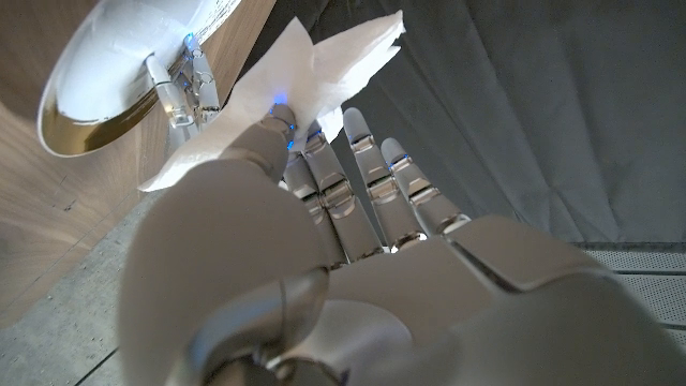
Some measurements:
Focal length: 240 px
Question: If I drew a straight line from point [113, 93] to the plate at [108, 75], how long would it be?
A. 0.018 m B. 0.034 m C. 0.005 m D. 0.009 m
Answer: B

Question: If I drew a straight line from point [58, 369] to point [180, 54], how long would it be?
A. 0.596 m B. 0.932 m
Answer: B

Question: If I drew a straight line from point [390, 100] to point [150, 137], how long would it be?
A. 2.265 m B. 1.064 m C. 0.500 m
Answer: C

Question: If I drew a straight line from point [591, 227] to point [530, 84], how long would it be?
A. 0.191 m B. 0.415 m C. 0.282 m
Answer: B

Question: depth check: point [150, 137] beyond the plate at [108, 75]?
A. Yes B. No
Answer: A

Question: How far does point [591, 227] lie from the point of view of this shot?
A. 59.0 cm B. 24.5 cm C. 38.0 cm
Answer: A

